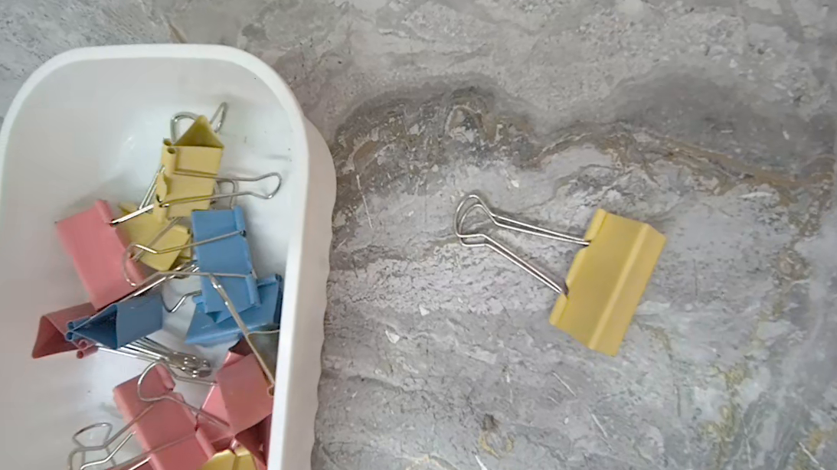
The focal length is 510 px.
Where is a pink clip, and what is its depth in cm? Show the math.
Pixel: (93, 241)
Edge pixels: (79, 213), (122, 296)
Size in pixels = sqrt((122 - 79)^2 + (296 - 213)^2) = 93 px
True size ≈ 4.8 cm
Distance = focal length * true size / size in pixels = 510 * 4.8 / 93 = 26.3 cm
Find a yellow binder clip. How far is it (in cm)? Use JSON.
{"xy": [614, 264], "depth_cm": 20.8}
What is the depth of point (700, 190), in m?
0.215
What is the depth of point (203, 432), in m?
0.249
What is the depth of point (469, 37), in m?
0.247
